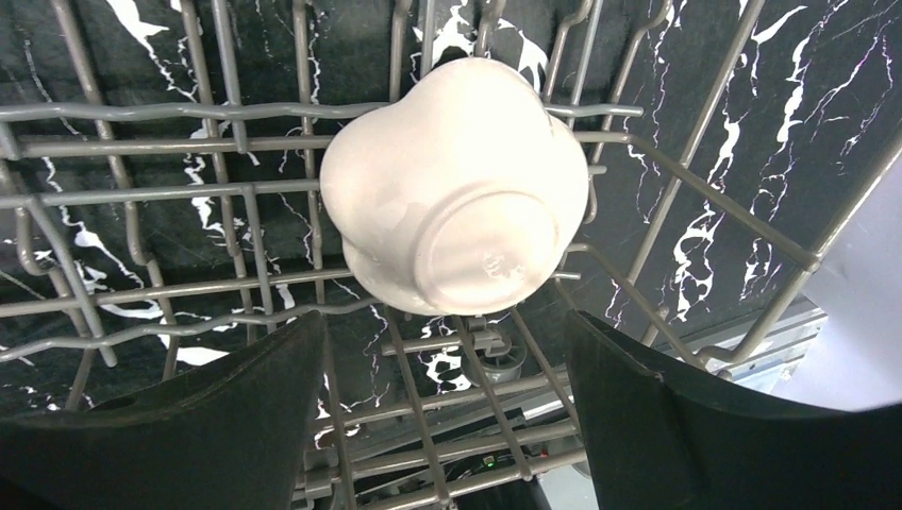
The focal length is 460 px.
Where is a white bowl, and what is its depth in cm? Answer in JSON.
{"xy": [455, 175], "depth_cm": 12.5}
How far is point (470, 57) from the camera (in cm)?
14.1
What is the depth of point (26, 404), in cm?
19.1
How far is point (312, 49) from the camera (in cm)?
14.0
